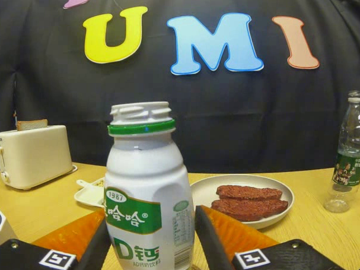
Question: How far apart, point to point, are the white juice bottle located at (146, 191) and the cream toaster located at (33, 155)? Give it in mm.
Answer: 426 millimeters.

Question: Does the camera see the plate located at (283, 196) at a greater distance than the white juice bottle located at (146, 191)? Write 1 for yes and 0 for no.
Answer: 1

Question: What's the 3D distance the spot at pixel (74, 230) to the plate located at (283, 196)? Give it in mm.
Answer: 332 millimeters.

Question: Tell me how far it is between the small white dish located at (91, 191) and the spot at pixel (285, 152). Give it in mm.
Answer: 622 millimeters.

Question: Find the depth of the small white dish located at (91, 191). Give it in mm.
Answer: 331 millimeters.

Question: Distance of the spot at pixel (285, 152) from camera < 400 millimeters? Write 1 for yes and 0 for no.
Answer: 0

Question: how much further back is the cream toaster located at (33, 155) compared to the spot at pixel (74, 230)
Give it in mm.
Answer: 268 millimeters.

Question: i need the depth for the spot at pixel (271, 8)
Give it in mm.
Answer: 564 millimeters.

